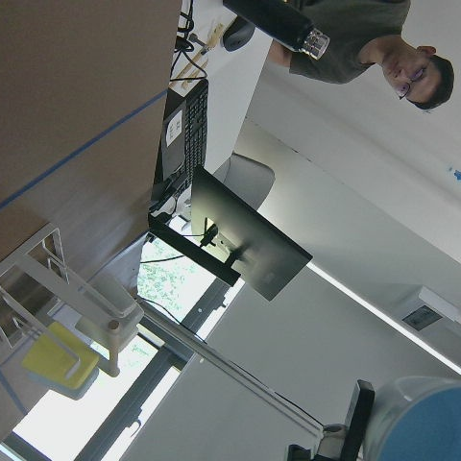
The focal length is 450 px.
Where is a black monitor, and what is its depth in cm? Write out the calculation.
Location: (233, 230)
Edge pixels: (191, 198), (291, 279)
Apparent span = sqrt((291 - 191)^2 + (279 - 198)^2) = 129 px
Real span ≈ 31.2 cm
Depth = focal length * real span / apparent span = 450 * 31.2 / 129 = 108.8 cm
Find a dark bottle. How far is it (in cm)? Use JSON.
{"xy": [276, 18], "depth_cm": 87.9}
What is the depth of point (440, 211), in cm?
240.4
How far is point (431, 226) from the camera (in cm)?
234.4
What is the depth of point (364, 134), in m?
2.480
